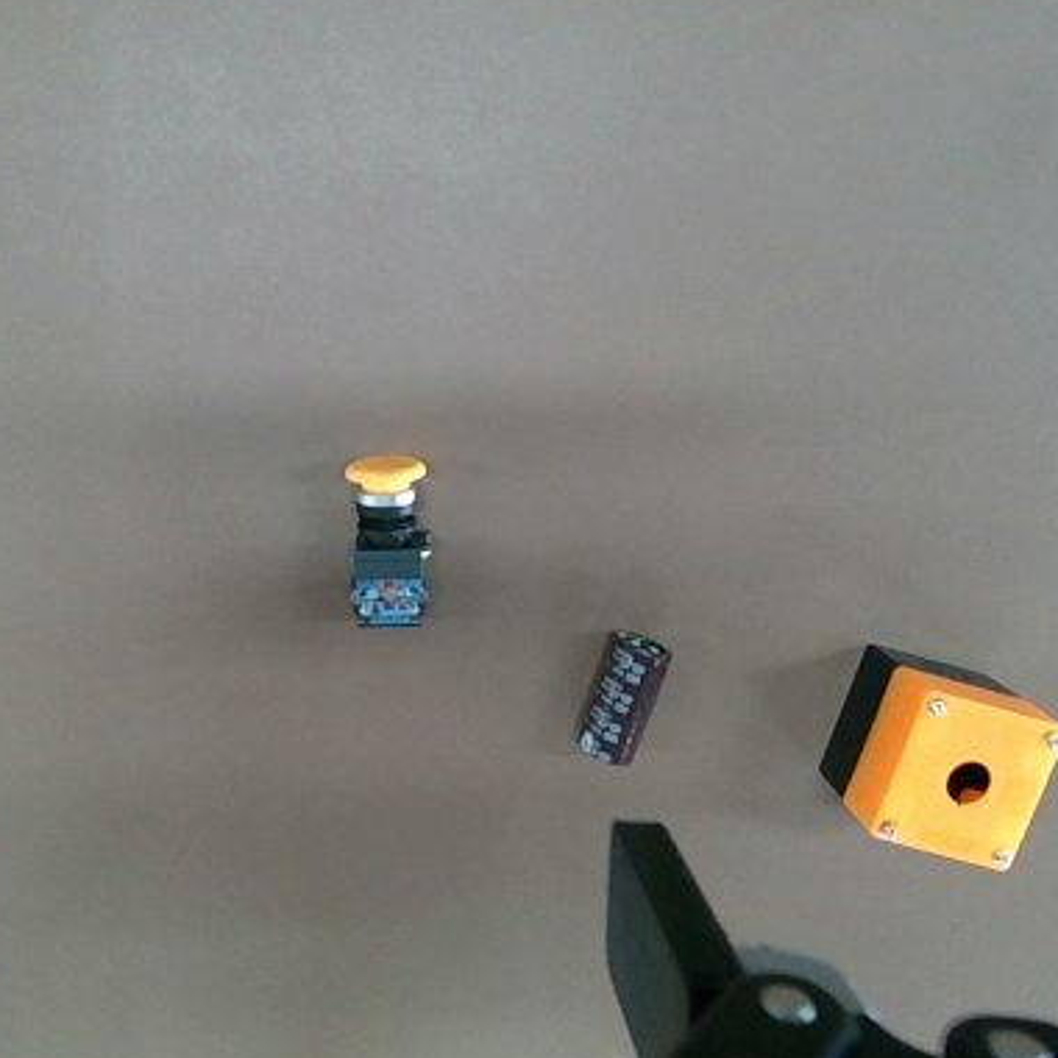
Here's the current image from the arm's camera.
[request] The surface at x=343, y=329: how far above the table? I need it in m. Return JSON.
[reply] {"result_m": 0.000}
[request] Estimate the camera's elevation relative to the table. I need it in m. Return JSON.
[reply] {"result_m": 0.522}
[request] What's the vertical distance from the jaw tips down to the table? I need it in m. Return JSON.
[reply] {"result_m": 0.373}
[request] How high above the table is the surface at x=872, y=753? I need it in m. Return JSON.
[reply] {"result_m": 0.038}
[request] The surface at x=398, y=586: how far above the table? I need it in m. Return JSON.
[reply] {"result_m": 0.026}
